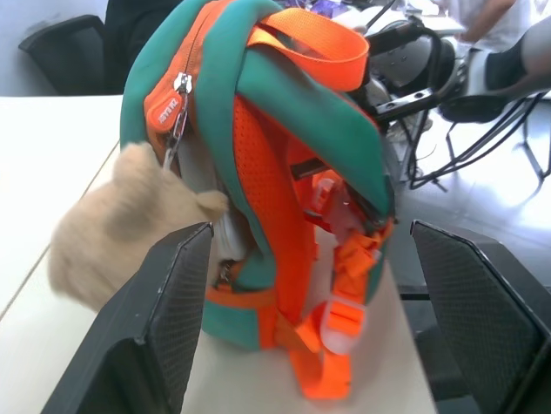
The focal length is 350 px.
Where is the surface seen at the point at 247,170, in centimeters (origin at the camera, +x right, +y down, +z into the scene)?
(-1.4, -1.9, 17.5)

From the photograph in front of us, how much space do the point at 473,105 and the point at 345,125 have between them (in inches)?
7.23

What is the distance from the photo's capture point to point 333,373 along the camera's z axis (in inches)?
10.03

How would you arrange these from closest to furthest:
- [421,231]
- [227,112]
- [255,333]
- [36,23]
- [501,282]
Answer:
[501,282]
[421,231]
[227,112]
[255,333]
[36,23]

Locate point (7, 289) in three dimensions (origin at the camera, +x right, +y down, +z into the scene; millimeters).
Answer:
(-271, 84, 342)

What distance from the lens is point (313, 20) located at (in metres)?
0.186

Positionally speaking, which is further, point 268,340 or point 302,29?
point 268,340

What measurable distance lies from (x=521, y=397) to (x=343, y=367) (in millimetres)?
215

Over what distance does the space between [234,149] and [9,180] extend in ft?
1.541

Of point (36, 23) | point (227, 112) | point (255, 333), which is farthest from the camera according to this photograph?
point (36, 23)

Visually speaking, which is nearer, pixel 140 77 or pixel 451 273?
pixel 451 273

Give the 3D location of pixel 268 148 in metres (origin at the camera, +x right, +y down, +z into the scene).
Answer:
(-0.004, -0.030, 0.180)

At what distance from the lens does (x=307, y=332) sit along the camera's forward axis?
0.262 metres

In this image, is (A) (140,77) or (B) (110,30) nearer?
(A) (140,77)

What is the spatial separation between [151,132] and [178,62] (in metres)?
0.042

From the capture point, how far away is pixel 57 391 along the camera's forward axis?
0.053 metres

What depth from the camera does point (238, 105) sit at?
167 mm

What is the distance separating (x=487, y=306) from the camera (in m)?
0.068

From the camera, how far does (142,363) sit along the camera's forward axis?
58mm

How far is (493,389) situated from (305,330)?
20.5 centimetres

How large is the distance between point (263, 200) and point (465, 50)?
0.234m

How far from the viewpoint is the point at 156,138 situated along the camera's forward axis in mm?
175

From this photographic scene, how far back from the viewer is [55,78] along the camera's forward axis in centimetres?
89.4
